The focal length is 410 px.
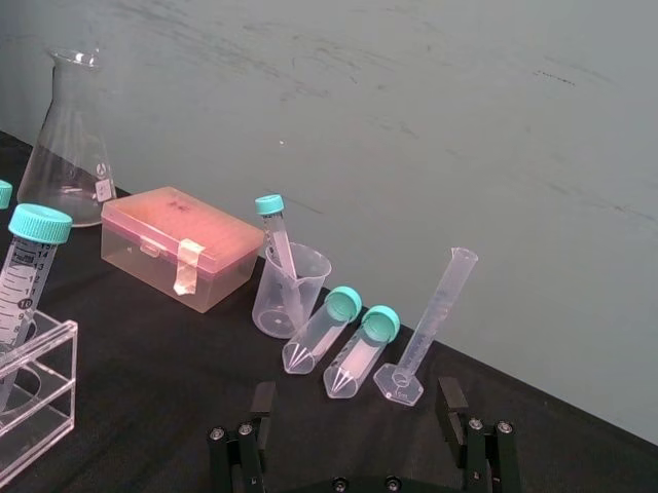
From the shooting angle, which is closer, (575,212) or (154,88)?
(575,212)

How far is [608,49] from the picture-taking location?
506mm

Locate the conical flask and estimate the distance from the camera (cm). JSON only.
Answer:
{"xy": [66, 154], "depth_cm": 36.3}

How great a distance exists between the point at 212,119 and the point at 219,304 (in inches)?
18.36

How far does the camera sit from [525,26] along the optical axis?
20.67 inches

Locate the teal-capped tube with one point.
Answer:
[24,275]

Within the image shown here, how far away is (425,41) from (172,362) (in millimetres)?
530

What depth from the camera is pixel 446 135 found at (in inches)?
23.53

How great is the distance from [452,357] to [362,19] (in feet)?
1.597

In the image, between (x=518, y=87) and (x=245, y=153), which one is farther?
(x=245, y=153)

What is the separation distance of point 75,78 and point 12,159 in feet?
0.666

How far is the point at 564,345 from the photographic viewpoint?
0.637m

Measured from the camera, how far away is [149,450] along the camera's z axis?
229 millimetres

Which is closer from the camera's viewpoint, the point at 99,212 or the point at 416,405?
the point at 416,405

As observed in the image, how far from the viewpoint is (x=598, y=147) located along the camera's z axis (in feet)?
1.777

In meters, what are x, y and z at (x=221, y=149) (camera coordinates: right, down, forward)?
(-0.200, -0.186, 0.727)

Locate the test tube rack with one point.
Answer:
(46, 411)

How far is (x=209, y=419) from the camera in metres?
0.258

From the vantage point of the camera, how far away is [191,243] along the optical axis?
0.327 m

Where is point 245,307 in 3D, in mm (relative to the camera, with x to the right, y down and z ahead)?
(-80, 50, 368)
